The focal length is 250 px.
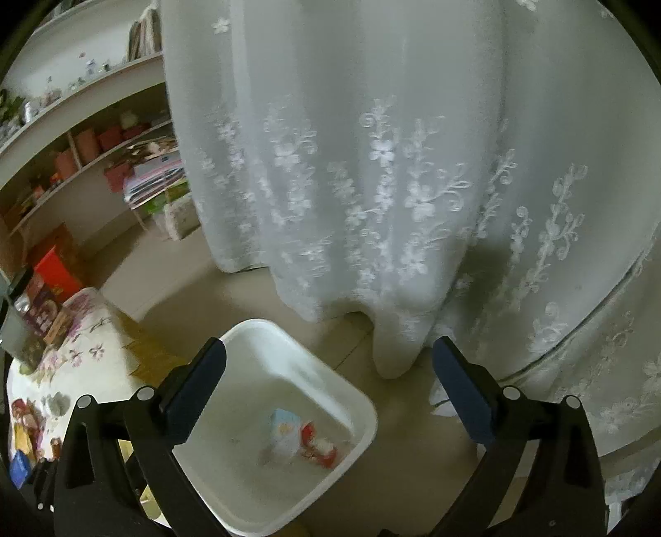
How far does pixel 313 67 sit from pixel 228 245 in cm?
52.7

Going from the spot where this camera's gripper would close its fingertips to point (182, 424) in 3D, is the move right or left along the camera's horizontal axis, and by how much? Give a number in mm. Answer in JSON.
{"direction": "left", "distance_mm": 52}

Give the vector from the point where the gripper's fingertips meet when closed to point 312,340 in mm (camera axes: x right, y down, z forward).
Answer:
(-43, 130, 453)

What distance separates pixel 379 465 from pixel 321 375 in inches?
11.25

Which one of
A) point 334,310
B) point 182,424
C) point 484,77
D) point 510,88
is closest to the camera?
point 182,424

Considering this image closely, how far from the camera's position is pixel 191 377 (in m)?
0.077

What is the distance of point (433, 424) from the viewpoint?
42.1 cm

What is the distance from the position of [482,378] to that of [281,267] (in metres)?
0.487

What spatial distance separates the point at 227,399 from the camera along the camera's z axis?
1.165 ft

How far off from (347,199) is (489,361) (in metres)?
0.307

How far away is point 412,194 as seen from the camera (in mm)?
225

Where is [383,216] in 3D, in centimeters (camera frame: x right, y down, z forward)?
(8.3, -8.4, 39.0)

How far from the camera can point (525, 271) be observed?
21.8 centimetres

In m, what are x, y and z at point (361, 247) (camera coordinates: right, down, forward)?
(0.056, -0.041, 0.461)

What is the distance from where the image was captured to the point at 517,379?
21.2 cm

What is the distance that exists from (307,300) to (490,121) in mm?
463

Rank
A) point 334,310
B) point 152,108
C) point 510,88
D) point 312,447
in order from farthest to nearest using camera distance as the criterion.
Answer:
point 152,108
point 334,310
point 312,447
point 510,88

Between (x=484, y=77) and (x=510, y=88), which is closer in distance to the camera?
(x=484, y=77)

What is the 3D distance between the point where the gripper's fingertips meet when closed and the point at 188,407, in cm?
7.9

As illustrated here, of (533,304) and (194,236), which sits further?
(194,236)

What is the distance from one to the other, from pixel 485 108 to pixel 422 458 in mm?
551

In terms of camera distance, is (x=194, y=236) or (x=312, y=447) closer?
(x=312, y=447)

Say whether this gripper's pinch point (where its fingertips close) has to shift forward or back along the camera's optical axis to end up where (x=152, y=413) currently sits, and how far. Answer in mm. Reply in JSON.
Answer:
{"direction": "back", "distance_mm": 74}

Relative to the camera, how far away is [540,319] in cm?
17.7

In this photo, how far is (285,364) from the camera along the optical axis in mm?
385

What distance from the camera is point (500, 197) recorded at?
9.81 inches

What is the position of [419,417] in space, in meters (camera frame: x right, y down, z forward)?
(0.183, 0.303, 0.438)
